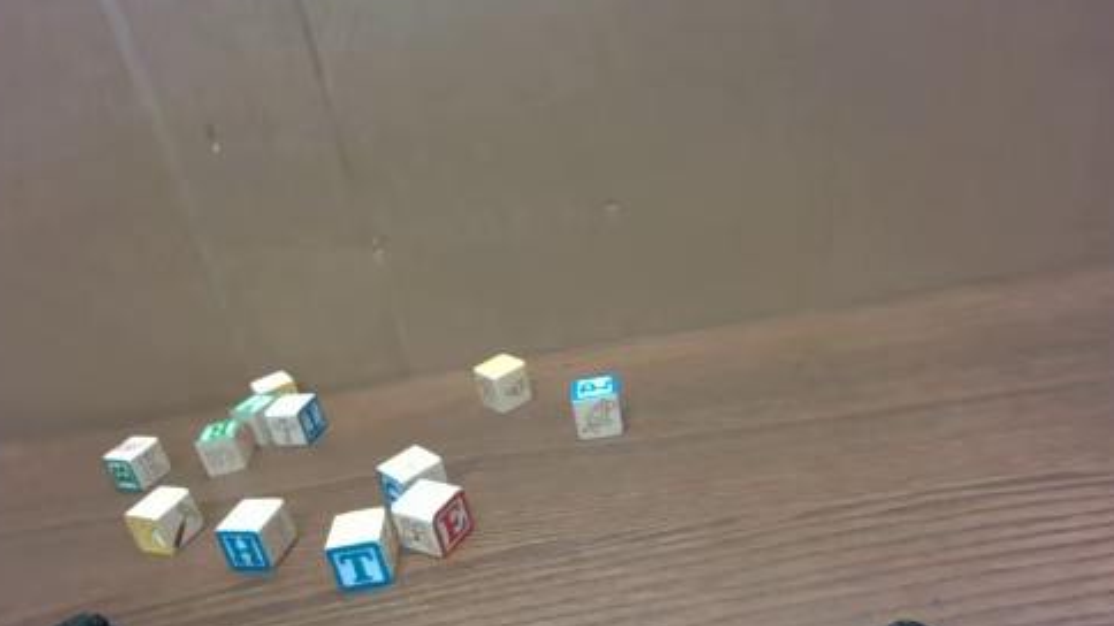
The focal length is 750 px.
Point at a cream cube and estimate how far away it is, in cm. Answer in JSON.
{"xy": [502, 380], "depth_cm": 54.9}
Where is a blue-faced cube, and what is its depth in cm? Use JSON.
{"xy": [256, 530], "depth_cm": 42.6}
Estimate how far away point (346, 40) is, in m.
0.54
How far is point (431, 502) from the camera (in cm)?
41.2
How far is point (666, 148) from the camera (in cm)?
56.0
